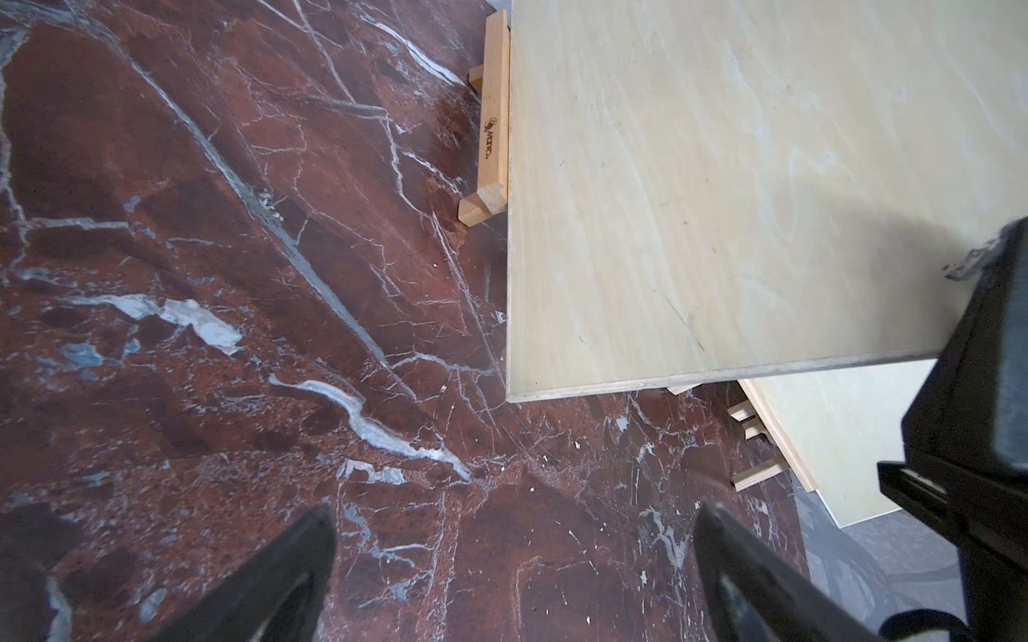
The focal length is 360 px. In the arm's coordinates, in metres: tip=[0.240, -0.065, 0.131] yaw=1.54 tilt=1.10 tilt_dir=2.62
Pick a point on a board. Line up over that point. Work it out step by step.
Board: pixel (765, 161)
Where the gripper would land: (340, 511)
Gap right in the image ≈ 0.115 m
Gap up in the image ≈ 0.153 m
Image right, in the arm's axes = (cos(yaw), sin(yaw)) = (cos(1.54), sin(1.54)) = (0.031, 1.000)
Image up, in the arm's axes = (-sin(yaw), cos(yaw)) = (-1.000, 0.031)
Move = gap right × image right + gap up × image up = 0.115 × (0.031, 1.000) + 0.153 × (-1.000, 0.031) = (-0.149, 0.120) m
Goal = tip + move = (0.240, -0.065) + (-0.149, 0.120) = (0.091, 0.055) m
Length of the move = √((-0.149)² + 0.120²) = 0.191 m
Lined up before moving (within 0.02 m)? 0.191 ≥ 0.02, so no
